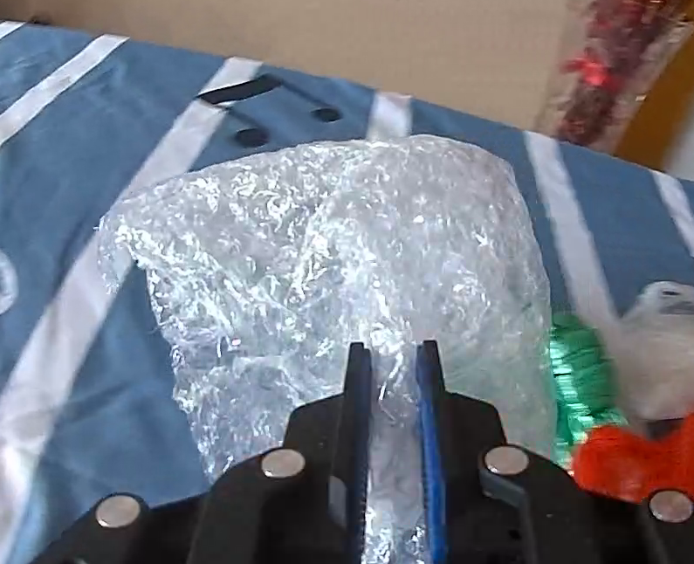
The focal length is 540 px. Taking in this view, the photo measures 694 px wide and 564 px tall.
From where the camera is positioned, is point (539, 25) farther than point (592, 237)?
Yes

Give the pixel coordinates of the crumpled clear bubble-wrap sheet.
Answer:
(334, 260)

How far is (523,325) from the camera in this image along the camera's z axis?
0.449ft

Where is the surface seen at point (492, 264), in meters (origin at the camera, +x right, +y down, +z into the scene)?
(0.039, -0.004, 0.139)

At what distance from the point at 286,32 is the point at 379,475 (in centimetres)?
80.0

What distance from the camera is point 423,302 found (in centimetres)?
13.2

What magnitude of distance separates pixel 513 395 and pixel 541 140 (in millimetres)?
356

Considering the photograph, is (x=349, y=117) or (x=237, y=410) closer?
(x=237, y=410)

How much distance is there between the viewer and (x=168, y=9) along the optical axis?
2.530ft

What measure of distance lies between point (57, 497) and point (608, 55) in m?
0.524

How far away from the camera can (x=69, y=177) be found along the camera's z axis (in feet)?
0.933

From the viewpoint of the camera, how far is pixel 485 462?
7.8 cm

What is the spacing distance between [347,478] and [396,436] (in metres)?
0.046

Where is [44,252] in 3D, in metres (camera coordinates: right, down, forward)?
(-0.155, -0.011, 0.242)

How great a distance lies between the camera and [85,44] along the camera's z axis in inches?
16.08

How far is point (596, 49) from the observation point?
0.427m

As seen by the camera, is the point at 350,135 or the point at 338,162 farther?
the point at 350,135

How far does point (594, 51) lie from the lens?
430 mm
